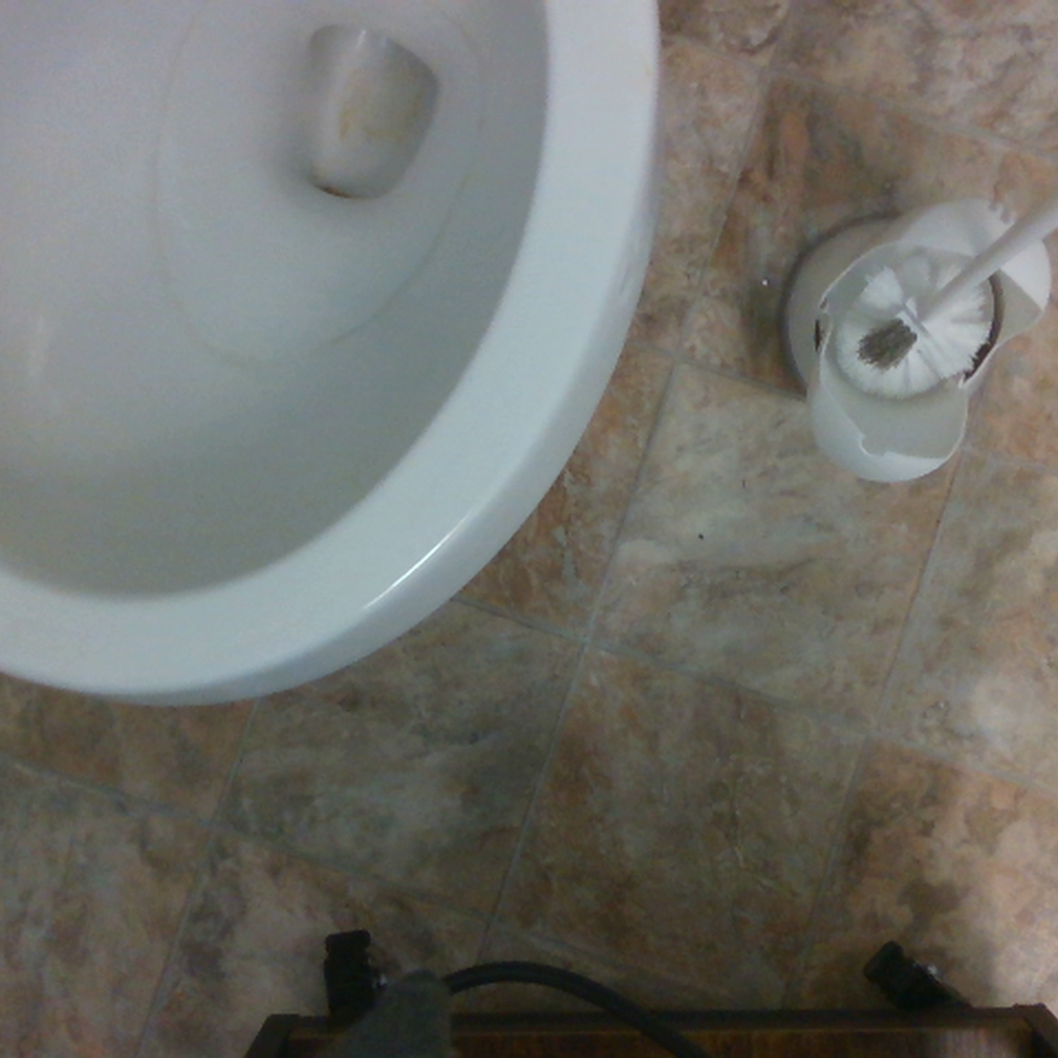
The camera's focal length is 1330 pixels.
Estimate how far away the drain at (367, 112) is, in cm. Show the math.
Physical size ≈ 7.1 cm
Opposite edges: (307, 112), (430, 112)
Size in the image = 430 − 307 = 123 px
Distance = focal length × physical size / size in the image = 1330 × 7.1 / 123 = 76.8 cm
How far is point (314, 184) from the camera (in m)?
0.776
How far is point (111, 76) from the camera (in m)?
0.658
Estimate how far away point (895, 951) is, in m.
0.847
